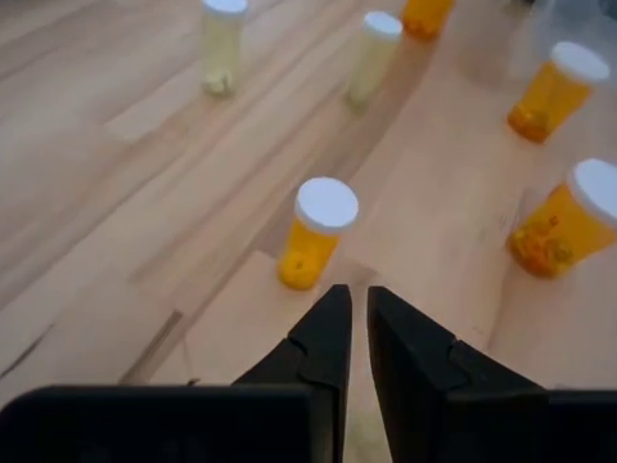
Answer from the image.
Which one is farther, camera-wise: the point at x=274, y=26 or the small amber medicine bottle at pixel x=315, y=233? In this photo, of the point at x=274, y=26 and the small amber medicine bottle at pixel x=315, y=233, the more distant one is the point at x=274, y=26.
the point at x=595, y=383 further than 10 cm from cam Yes.
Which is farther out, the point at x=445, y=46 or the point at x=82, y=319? From the camera's viewpoint, the farther of the point at x=445, y=46 and the point at x=82, y=319 is the point at x=445, y=46.
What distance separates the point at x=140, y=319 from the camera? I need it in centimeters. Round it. The range from the camera to the point at x=140, y=319 is 19 cm.
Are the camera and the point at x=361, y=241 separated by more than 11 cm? Yes.
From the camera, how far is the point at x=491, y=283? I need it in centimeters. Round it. The point at x=491, y=283 has a depth from the camera of 25 cm.
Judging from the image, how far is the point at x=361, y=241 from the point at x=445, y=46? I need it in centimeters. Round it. The actual distance between the point at x=361, y=241 and the point at x=445, y=46 is close to 26 cm.
